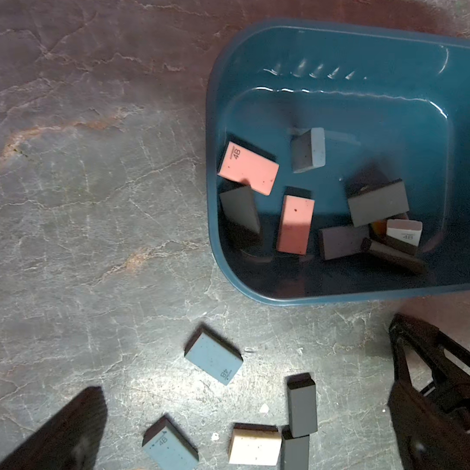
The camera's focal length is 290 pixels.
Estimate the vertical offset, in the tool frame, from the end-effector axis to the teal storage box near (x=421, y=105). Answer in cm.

Go 6.7 cm up.

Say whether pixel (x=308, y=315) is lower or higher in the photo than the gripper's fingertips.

In the photo, pixel (x=308, y=315) appears higher than the gripper's fingertips.

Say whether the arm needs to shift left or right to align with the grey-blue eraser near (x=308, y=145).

Right, as far as I can tell.

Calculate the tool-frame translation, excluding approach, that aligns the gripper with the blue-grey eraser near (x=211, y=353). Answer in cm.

Move 2.9 cm left and 10.3 cm down.

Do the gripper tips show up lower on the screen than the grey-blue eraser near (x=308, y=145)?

Yes.

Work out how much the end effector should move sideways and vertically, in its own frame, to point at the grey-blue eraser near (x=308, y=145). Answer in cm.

Go 4.4 cm right and 4.8 cm up.

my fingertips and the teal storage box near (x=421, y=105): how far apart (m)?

Around 0.278 m, I'd say.

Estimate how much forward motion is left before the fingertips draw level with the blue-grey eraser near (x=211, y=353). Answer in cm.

11.1 cm forward.

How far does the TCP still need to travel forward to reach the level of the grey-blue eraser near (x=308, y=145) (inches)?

Approximately 5.8 in.

